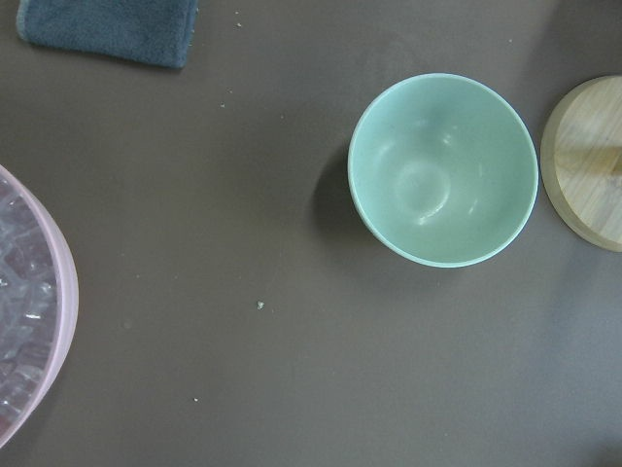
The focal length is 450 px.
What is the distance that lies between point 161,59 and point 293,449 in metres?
0.307

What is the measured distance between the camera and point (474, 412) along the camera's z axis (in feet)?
1.148

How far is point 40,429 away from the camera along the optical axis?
316 millimetres

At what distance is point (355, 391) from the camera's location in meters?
0.342

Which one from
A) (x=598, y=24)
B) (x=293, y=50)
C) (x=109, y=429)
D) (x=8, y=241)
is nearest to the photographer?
(x=8, y=241)

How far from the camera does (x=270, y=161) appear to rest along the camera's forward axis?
0.350m

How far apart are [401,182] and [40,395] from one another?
0.893ft

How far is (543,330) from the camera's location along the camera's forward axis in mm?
362

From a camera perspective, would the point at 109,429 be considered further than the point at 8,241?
Yes

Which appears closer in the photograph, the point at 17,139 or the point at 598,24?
the point at 17,139

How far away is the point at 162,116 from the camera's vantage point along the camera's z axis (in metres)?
0.345

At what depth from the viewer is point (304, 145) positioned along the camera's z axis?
35.5cm

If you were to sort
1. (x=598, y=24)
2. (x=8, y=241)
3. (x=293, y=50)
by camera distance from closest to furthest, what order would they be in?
(x=8, y=241) → (x=293, y=50) → (x=598, y=24)

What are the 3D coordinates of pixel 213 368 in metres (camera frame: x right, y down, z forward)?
(-0.073, 0.101, 0.332)

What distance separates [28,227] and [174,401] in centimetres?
15.6

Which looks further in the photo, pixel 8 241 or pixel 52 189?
pixel 52 189

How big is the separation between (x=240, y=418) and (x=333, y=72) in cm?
27.7

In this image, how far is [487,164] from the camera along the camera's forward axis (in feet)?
1.102

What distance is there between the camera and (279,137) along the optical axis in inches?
13.90

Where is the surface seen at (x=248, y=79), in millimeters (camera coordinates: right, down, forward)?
(-50, -120, 354)

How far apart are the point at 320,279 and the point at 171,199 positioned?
12.8cm

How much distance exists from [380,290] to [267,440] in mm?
139

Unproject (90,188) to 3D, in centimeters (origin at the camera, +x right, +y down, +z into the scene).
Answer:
(-16.5, -3.3, 33.5)
